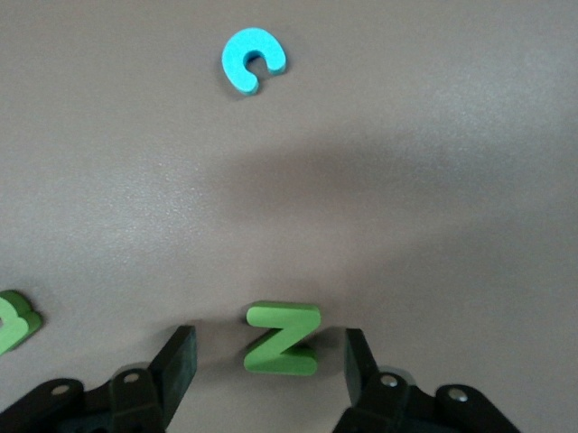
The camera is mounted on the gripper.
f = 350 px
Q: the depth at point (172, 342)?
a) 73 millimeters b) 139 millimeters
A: b
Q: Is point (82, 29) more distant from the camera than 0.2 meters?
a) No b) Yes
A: a
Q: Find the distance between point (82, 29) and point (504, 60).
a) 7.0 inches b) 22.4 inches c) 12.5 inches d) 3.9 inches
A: a
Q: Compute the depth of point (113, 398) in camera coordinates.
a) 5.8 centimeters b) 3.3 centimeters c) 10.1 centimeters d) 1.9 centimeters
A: c
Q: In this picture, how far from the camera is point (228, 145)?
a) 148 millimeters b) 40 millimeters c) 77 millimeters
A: a
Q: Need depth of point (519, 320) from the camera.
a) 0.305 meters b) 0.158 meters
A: b
